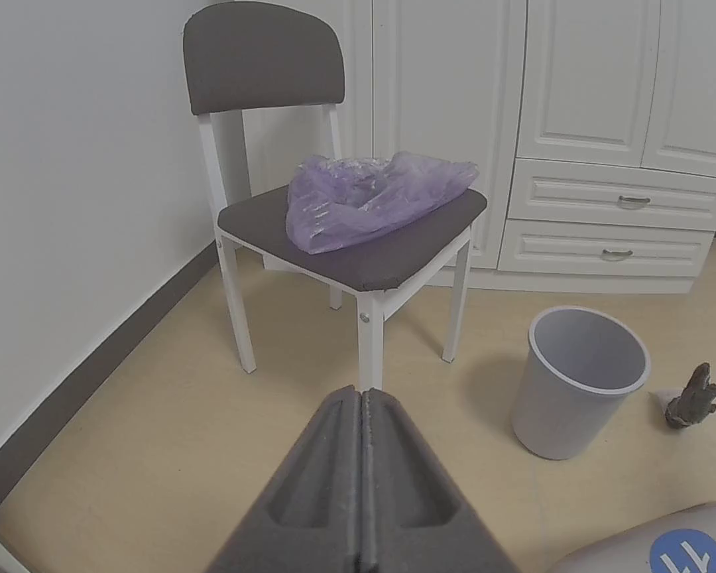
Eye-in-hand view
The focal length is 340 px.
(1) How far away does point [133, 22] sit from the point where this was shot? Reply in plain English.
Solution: The z-distance from the camera to point [133, 22] is 620mm.
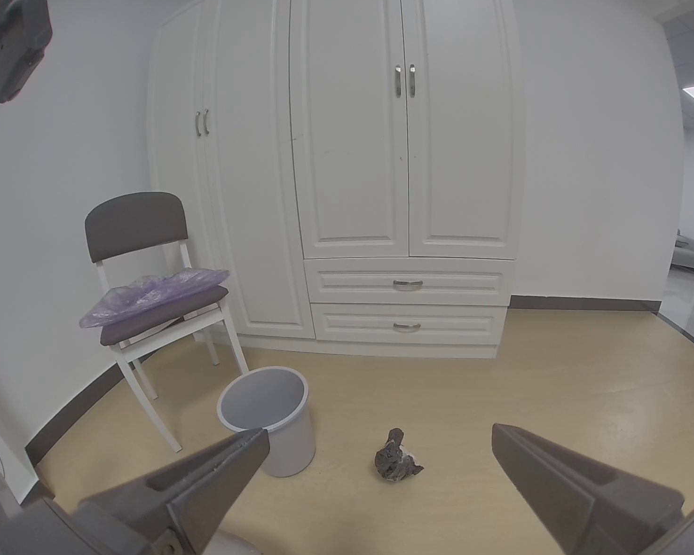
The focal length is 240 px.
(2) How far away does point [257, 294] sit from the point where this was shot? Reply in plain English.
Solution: The z-distance from the camera to point [257, 294] is 1059mm.
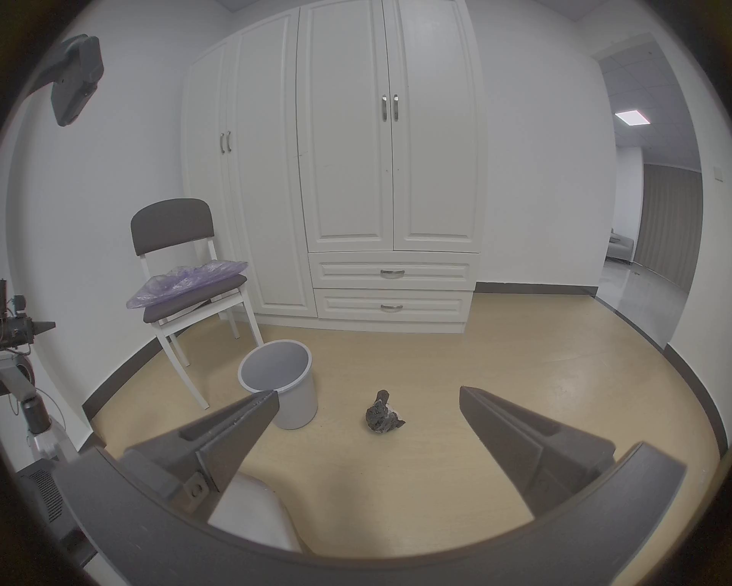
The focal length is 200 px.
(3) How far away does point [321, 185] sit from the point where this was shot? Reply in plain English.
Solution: The z-distance from the camera to point [321, 185] is 768mm.
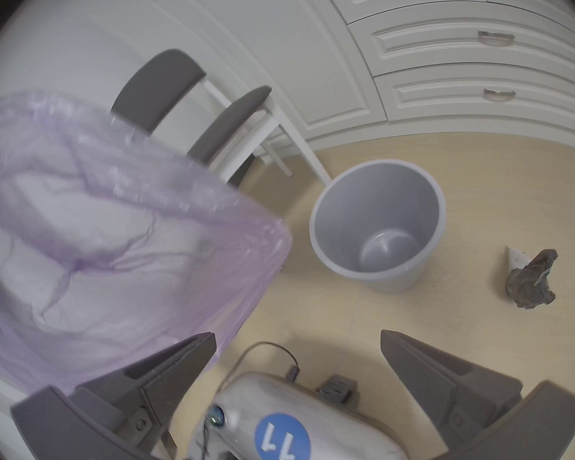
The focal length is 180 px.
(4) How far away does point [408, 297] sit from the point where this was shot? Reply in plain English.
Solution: The z-distance from the camera to point [408, 297] is 358mm.
